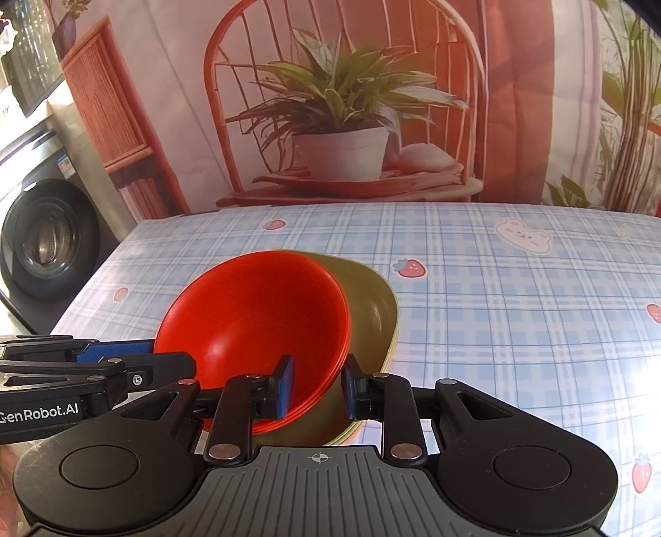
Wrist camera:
Operator: If I drew a straight line from the spot at pixel [360, 195] to the spot at pixel [451, 122], how long would it be in inches? Just the number.
Robot: 7.6
Operator: If I drew a straight line from the spot at pixel [454, 279] to the spot at pixel [200, 469], how long would it be in inches? Just the number.
Robot: 10.2
Operator: If I drew a straight line from the spot at pixel [344, 162] to the spot at pixel [127, 335], how long would it be in inches? Just the number.
Robot: 15.3
Operator: how far away is the spot at pixel [454, 279] from the camera in this shot
(Unit: inches) Just the number.
Robot: 10.2
Operator: Need depth of the spot at pixel [127, 335] from the camera. (Unit: inches) Just the number.
Robot: 11.9
